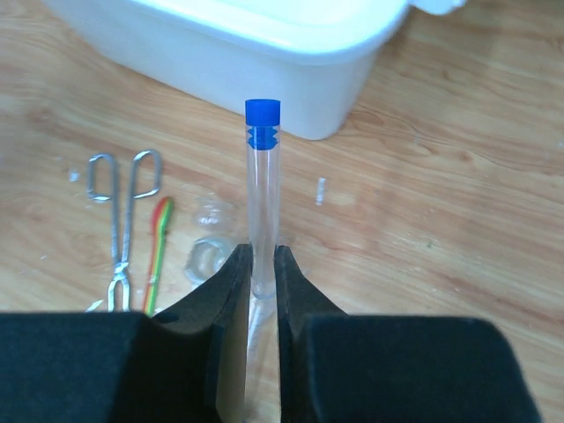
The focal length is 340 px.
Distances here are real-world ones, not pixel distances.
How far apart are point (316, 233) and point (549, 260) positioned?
19.9cm

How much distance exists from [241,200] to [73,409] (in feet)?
0.99

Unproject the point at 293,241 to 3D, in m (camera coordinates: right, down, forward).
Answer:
(0.012, 0.029, 0.316)

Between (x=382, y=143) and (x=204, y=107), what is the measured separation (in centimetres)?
18.0

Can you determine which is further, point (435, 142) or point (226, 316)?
point (435, 142)

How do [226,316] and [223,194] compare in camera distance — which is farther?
[223,194]

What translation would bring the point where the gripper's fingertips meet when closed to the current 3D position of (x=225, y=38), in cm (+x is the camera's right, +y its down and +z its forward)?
(-2.0, -10.3, 1.7)

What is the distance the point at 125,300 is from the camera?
12.68 inches

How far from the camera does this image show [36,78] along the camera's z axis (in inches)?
14.87

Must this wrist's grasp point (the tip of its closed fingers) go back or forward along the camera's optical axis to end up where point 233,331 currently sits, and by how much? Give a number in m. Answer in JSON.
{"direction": "back", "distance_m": 0.067}

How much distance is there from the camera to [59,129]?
0.36m

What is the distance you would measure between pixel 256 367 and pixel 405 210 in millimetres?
194

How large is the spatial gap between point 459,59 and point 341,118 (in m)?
0.14

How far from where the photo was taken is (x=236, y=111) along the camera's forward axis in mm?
331

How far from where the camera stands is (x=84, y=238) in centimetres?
33.9

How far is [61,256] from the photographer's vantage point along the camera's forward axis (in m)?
0.34

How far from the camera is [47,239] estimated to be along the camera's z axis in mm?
343

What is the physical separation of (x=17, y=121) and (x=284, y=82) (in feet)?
1.07

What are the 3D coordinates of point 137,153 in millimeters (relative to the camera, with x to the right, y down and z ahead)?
(-145, -57, 348)

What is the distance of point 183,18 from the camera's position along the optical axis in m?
0.16

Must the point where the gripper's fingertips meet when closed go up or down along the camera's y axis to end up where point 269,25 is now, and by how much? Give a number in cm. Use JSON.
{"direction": "up", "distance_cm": 10.3}

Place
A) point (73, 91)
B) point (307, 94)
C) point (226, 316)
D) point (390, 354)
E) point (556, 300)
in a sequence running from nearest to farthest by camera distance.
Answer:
point (390, 354)
point (226, 316)
point (307, 94)
point (556, 300)
point (73, 91)

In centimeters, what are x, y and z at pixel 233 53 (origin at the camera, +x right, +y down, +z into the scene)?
(-2.8, -9.4, 20.5)

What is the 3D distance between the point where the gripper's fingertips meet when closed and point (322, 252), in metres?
0.17

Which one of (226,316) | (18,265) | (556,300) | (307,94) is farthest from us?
(18,265)

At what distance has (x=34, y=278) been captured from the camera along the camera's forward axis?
1.107ft

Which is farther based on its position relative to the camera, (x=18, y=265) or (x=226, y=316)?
(x=18, y=265)
